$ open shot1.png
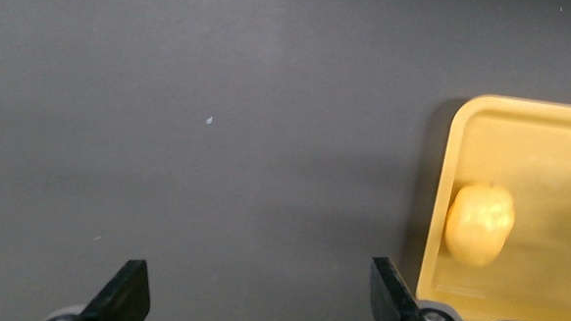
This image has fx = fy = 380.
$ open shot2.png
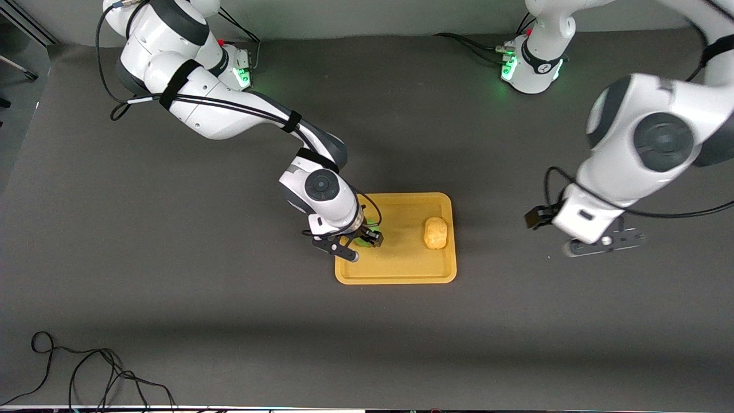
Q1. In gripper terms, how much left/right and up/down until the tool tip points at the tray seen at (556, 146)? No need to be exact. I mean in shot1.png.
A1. Right: 0.31 meters; up: 0.03 meters

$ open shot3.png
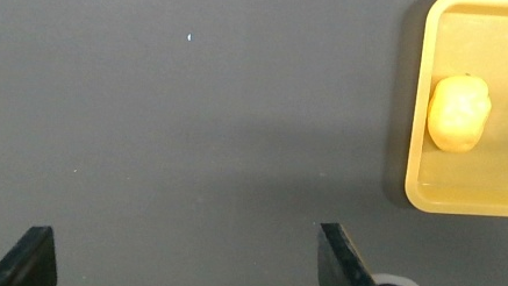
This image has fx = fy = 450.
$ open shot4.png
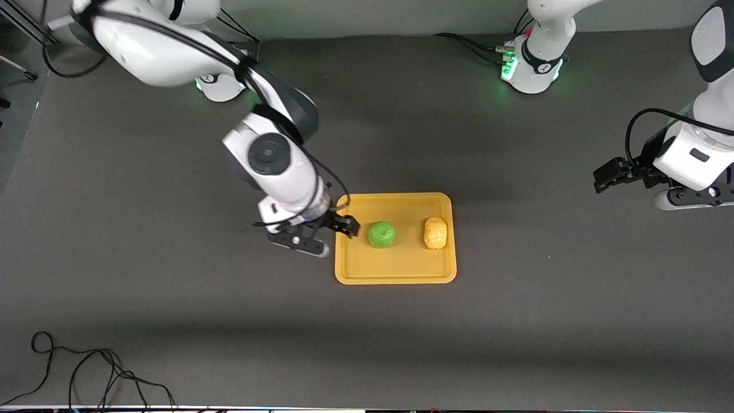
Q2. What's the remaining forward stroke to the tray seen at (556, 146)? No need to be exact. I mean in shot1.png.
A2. ~0.26 meters

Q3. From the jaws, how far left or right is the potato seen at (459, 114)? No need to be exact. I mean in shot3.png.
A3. Right: 0.27 meters

